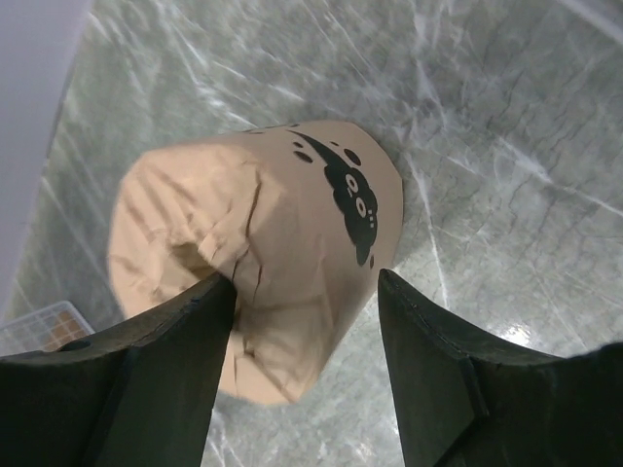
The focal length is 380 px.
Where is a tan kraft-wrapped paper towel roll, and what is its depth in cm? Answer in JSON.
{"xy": [290, 209], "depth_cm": 11.7}
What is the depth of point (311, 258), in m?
0.120
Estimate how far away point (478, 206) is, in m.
0.199
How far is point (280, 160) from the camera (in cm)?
12.3
